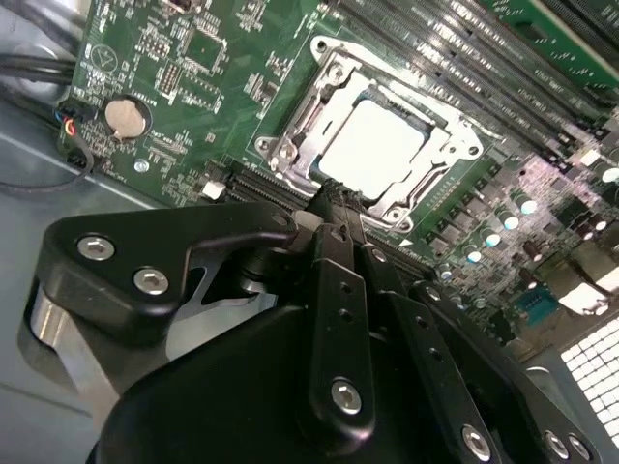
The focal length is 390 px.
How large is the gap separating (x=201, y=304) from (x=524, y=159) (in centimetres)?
18.3

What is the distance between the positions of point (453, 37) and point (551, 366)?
0.646 ft

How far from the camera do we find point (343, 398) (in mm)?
62

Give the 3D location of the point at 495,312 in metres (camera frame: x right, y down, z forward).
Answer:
(0.129, 0.057, 0.262)

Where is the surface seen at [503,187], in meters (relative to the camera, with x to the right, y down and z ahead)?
(0.106, -0.023, 0.206)

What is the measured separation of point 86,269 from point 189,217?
0.098 feet

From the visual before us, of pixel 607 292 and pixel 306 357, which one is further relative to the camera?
pixel 607 292

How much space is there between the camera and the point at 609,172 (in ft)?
0.635

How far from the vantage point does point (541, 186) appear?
0.209m

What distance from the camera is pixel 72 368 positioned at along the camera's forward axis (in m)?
0.069

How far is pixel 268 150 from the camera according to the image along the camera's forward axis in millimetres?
201

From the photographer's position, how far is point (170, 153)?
0.676 feet

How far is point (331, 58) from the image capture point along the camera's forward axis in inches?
6.79

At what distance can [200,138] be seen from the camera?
7.91 inches

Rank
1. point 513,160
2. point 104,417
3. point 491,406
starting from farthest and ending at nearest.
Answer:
point 513,160 → point 491,406 → point 104,417

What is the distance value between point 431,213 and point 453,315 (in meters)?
0.118

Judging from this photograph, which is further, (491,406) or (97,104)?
(97,104)

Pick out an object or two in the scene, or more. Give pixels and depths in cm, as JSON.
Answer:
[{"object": "cpu cover", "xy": [291, 135], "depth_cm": 19.3}, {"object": "green motherboard", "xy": [193, 59], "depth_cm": 17.9}]
